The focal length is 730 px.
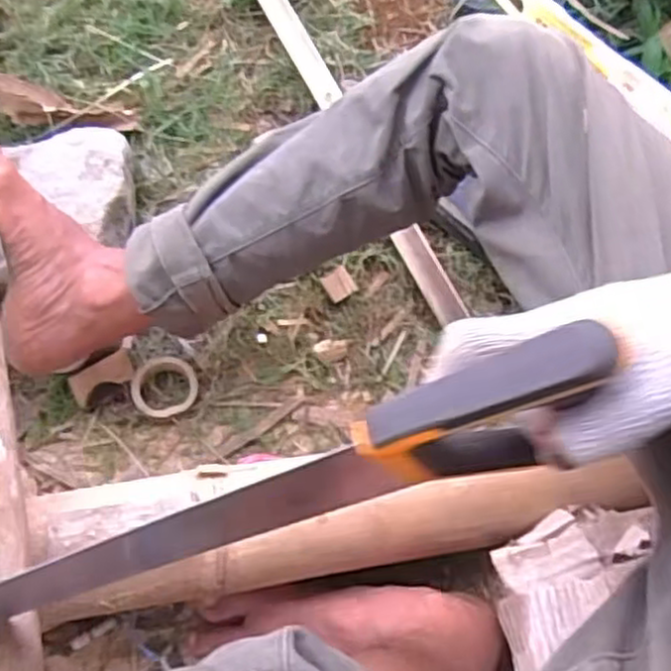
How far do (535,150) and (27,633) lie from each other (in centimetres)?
44.5

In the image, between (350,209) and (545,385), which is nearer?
(545,385)

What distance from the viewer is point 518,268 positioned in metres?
0.522

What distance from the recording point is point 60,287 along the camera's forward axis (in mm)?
624

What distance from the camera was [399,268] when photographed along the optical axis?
2.542 feet

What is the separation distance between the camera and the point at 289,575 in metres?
0.574

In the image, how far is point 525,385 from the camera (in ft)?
1.030

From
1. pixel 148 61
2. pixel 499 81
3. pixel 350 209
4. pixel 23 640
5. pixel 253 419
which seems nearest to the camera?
pixel 23 640

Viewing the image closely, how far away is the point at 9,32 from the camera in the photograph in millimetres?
841

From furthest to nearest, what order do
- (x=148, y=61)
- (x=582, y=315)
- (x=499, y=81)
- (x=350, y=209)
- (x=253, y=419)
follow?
(x=148, y=61) → (x=253, y=419) → (x=350, y=209) → (x=499, y=81) → (x=582, y=315)

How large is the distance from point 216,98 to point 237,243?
33.4 centimetres

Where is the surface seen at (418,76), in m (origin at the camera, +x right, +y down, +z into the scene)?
(0.064, -0.199, 0.541)

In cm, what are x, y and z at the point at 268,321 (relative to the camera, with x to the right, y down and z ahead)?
(-7.0, -1.7, 76.6)

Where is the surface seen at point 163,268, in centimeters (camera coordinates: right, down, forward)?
(-14.2, -5.7, 60.1)

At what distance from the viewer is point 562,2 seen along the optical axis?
0.817 m

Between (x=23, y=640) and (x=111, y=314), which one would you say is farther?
(x=111, y=314)

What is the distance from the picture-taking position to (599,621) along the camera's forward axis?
1.193 feet

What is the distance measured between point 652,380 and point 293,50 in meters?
0.657

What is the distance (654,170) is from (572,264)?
8.9 centimetres

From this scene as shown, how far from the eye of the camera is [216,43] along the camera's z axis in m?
0.856

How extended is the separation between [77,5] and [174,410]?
0.515m

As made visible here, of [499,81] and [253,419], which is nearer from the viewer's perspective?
[499,81]

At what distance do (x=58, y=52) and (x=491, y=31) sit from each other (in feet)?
1.814
